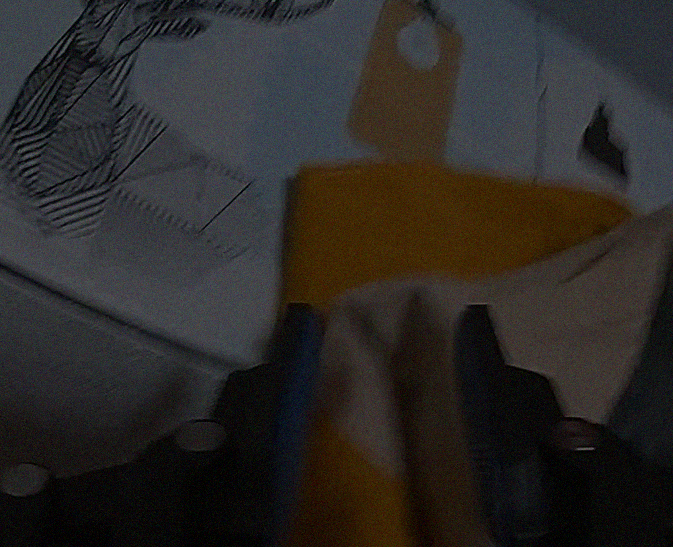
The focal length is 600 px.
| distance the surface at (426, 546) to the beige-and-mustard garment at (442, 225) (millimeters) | 142 |
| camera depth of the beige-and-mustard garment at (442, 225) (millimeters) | 271 |
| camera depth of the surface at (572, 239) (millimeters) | 291 |
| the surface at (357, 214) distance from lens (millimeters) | 259 |
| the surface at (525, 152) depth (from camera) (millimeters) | 350 |
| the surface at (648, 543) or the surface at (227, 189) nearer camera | surface at (648, 543) |
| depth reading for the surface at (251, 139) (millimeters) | 266 |
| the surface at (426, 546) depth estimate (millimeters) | 198 |
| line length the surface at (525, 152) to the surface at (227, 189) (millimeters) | 193 |
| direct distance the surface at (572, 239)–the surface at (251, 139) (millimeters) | 167 |
